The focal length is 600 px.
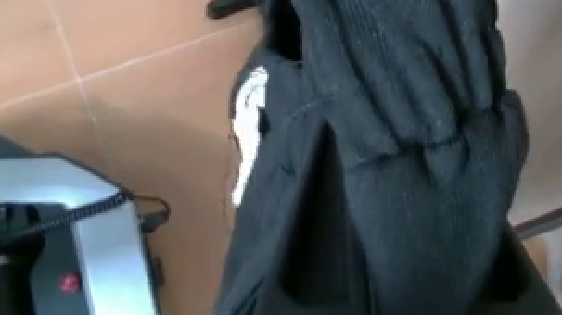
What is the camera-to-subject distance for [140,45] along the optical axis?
57.84 inches

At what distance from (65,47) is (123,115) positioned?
8.58 inches

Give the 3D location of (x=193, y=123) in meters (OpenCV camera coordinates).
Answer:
(-0.203, -0.081, 1.432)

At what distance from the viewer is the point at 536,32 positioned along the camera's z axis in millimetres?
1127

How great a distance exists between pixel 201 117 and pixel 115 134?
7.70 inches

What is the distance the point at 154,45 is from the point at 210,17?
156mm

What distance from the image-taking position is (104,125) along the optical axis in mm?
1402

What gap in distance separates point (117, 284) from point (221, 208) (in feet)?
1.216

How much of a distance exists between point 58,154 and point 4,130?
33.6cm

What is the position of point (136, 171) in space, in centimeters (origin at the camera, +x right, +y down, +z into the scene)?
(-32.4, 3.1, 138.3)

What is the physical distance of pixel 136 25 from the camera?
148.3cm

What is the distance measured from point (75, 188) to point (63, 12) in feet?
1.890

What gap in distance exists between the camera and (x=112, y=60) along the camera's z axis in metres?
1.449

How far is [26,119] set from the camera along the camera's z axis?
138.2cm

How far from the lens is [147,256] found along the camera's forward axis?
1.067 m

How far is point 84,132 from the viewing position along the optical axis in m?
1.392

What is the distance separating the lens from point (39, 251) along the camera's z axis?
1.072 meters

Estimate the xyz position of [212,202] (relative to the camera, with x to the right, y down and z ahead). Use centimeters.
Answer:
(-15.4, 10.3, 138.4)
